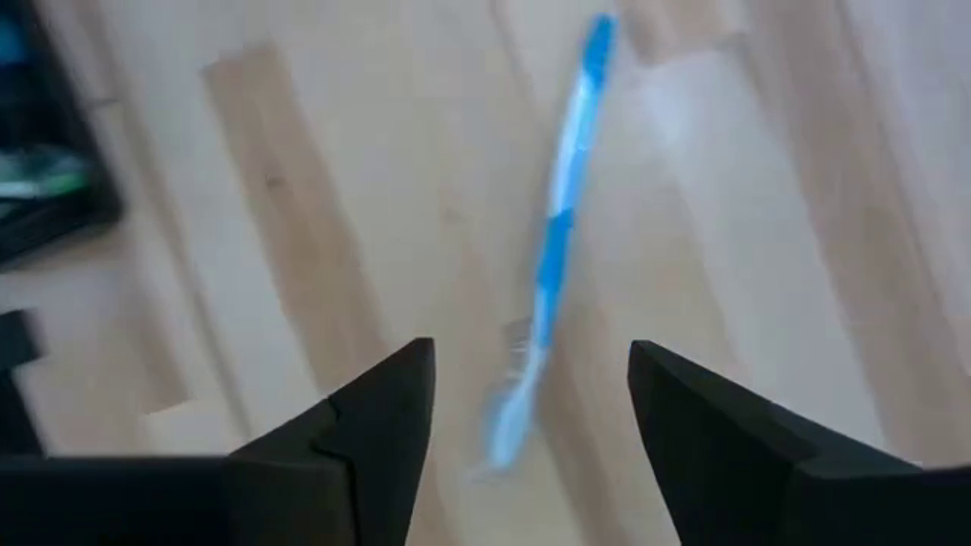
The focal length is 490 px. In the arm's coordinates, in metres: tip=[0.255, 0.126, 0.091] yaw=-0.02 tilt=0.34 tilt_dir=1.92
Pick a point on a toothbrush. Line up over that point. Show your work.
Toothbrush: pixel (554, 260)
Where the gripper would land: (541, 308)
Error right in the picture ≈ 0.006 m
Error up in the picture ≈ 0.021 m
Picture right, in the arm's axes = (cos(yaw), sin(yaw)) = (cos(-0.02), sin(-0.02)) = (1.000, -0.020)
Picture up, in the arm's axes = (-sin(yaw), cos(yaw)) = (0.020, 1.000)
Move = error right × picture right + error up × picture up = 0.006 × (1.000, -0.020) + 0.021 × (0.020, 1.000) = (0.006, 0.021) m
Goal = tip + move = (0.255, 0.126) + (0.006, 0.021) = (0.261, 0.147) m
Length of the move = √(0.006² + 0.021²) = 0.022 m
Already lined up (within 0.02 m)? 0.022 ≥ 0.02, so no
